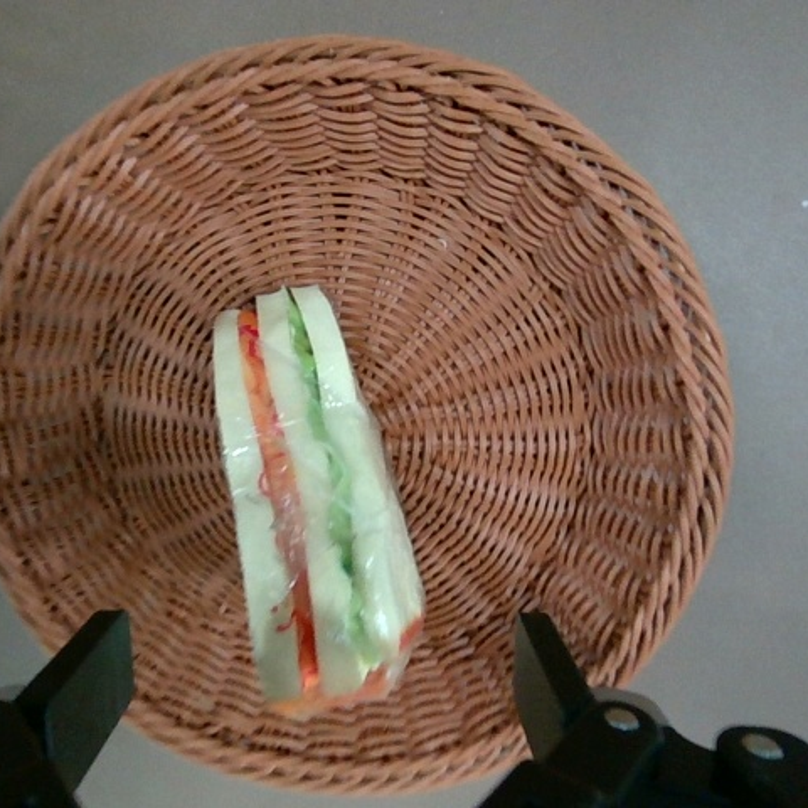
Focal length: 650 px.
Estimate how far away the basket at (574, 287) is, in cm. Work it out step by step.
Real span ≈ 28.7 cm
Edges: (54, 151), (634, 673)
Span in the image = √((634 - 54)² + (673 - 151)²) = 780 px
Depth = focal length · real span / span in the image = 650 · 28.7 / 780 = 23.9 cm
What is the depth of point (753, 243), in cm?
27.1
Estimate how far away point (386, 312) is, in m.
0.27
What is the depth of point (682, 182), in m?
0.27
